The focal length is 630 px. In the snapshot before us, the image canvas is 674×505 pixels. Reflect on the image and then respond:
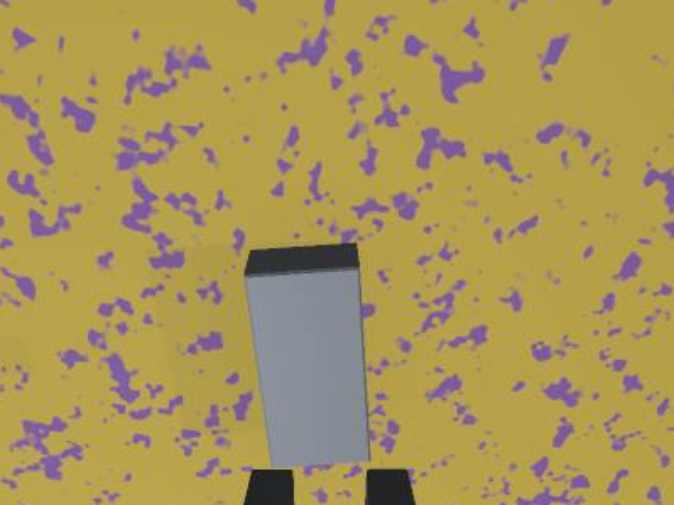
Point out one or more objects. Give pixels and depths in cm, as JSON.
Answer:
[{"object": "block", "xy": [309, 353], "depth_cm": 16.8}]

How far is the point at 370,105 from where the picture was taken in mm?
162

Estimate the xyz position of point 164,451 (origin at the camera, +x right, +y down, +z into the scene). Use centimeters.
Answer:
(-5.6, 6.6, 20.2)

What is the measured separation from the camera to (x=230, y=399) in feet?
0.640

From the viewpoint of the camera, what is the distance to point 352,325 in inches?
6.51

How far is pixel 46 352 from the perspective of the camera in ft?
0.615

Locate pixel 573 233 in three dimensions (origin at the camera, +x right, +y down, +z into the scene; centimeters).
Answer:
(6.7, -0.5, 17.6)

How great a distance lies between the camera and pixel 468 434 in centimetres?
20.2

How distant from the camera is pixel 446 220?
17.4 centimetres

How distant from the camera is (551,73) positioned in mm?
160

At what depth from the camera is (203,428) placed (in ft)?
0.653
